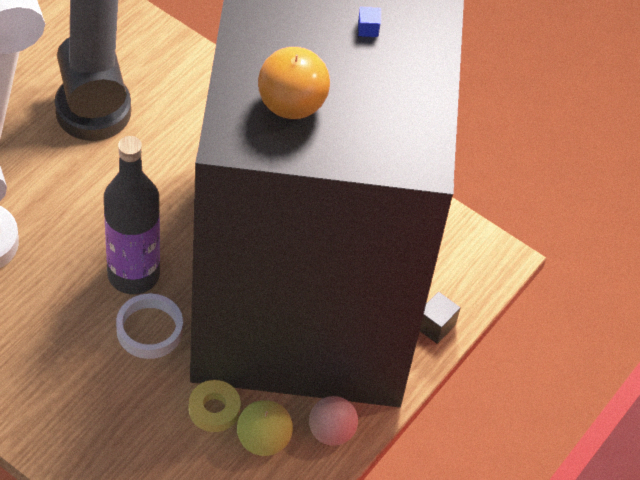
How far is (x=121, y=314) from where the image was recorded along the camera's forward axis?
2293 mm

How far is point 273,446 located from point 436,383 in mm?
270

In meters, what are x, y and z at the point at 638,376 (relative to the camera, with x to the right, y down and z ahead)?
(0.331, 0.142, 1.691)

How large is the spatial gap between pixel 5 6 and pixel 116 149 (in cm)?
57.1

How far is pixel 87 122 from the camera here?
8.098ft

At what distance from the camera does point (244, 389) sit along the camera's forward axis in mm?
2267

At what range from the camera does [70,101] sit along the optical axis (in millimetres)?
2412

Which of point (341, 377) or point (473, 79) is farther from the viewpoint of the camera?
point (473, 79)

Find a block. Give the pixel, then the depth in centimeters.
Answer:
[369,22], 196.3 centimeters

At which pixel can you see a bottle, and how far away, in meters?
(132, 223), 2.196 meters

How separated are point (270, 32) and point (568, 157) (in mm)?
1845

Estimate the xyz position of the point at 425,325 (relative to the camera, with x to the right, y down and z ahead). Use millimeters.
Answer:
(150, 122, 2321)

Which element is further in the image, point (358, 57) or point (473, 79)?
point (473, 79)

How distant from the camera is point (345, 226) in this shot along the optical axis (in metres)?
1.928

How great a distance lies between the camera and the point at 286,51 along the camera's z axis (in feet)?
6.112

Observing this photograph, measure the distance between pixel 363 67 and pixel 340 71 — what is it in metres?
0.029

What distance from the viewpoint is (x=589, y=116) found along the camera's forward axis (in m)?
3.783

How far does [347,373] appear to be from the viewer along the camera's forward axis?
2207mm
